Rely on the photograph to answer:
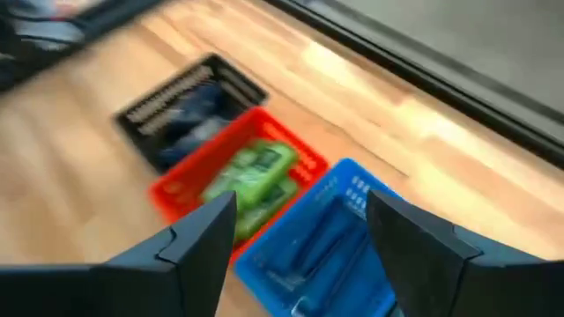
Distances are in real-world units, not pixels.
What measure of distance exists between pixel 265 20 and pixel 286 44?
0.071 meters

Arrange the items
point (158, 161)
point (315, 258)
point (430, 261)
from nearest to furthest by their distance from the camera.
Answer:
point (430, 261) < point (315, 258) < point (158, 161)

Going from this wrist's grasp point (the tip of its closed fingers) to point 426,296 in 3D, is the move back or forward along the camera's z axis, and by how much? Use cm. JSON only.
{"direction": "back", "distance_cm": 3.7}

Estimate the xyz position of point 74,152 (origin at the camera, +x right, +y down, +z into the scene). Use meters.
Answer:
(-0.266, -0.007, 0.369)

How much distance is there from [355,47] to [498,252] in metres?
0.434

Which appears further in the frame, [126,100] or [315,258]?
[126,100]

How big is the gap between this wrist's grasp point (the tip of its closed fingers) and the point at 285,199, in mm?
190

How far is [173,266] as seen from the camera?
5.7 cm

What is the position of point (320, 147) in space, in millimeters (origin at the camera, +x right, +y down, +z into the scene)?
(50, -14, 365)

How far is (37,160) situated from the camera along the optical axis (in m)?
0.365

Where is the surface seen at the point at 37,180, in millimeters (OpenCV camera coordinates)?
(-299, 27, 351)

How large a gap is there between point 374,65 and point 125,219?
0.391 metres

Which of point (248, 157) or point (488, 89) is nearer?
point (248, 157)

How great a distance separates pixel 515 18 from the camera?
1.516 ft

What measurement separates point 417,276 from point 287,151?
232mm

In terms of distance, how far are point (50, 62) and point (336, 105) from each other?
0.444 m

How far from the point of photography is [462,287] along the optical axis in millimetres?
60

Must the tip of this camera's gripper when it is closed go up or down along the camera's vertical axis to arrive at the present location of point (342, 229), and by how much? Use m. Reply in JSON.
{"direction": "down", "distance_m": 0.057}

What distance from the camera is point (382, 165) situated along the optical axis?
349 millimetres

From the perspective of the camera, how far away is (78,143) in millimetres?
376

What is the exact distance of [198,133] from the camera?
36.1 centimetres

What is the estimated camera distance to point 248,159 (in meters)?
0.305

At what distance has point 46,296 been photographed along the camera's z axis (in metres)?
0.036

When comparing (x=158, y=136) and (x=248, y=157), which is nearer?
(x=248, y=157)

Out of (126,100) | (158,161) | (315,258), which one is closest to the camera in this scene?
(315,258)

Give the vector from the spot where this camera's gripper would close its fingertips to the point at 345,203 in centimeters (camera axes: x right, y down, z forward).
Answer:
(6.0, 3.0, 20.3)

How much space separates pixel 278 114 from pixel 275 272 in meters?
0.201
